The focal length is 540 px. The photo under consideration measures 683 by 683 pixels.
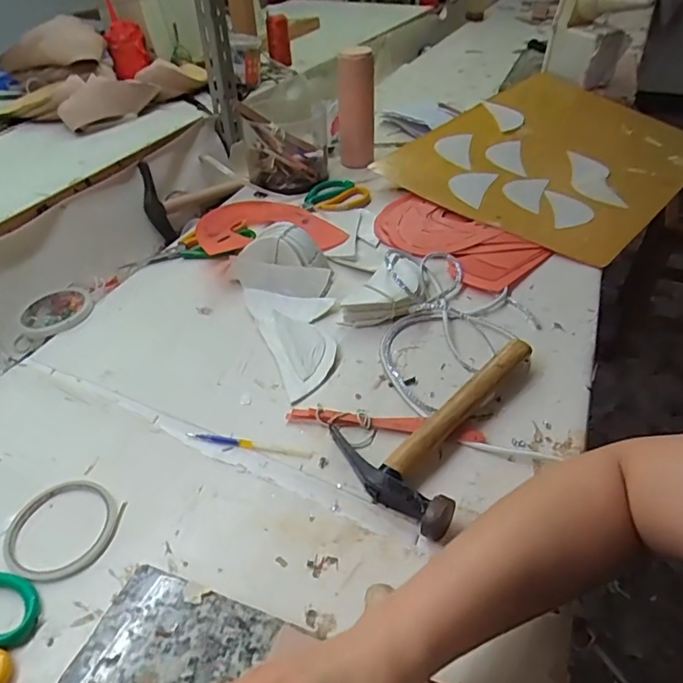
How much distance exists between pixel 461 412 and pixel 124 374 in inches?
14.55

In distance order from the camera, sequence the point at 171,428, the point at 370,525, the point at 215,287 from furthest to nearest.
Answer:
the point at 215,287 > the point at 171,428 > the point at 370,525

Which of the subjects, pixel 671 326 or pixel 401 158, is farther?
pixel 671 326

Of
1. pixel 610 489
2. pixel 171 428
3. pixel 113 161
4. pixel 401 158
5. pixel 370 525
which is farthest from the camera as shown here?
pixel 401 158

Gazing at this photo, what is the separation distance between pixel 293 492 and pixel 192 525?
88mm

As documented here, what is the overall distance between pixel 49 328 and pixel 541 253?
660 mm

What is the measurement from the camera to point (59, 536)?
0.446m

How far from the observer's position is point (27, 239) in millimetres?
714

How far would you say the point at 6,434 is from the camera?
53.2 cm

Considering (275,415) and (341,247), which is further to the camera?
(341,247)

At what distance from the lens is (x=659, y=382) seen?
1.546m

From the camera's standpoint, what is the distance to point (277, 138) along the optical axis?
0.928m

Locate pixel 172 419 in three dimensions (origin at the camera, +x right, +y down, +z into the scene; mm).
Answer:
(-171, 79, 543)

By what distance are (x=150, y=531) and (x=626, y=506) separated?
358 mm

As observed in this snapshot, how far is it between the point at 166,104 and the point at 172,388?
0.710 m

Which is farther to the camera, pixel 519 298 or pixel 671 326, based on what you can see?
pixel 671 326

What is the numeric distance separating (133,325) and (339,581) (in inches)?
16.61

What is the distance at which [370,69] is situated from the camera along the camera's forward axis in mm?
889

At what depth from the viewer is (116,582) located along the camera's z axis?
417mm

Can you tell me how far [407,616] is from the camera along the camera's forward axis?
0.294 meters

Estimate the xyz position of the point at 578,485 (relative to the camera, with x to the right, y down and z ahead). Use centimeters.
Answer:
(15.1, 9.2, 34.3)

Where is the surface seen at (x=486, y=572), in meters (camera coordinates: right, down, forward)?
(0.083, 0.133, 0.310)

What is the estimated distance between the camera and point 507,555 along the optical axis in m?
0.315
